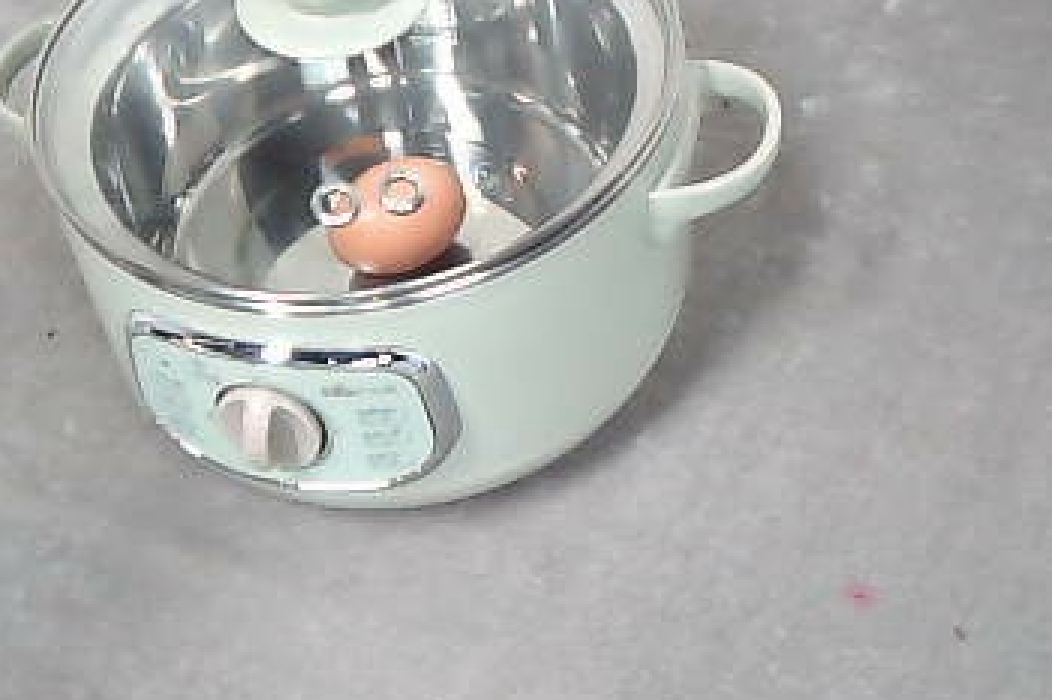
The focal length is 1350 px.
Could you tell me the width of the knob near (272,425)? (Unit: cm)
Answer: 4.1 centimeters
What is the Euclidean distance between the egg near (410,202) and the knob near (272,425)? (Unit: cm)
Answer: 12.0 centimeters
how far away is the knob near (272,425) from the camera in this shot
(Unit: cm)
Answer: 46.7 centimeters
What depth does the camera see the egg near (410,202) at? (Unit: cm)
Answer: 53.1 centimeters
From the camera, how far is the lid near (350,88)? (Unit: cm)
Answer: 56.8 centimeters
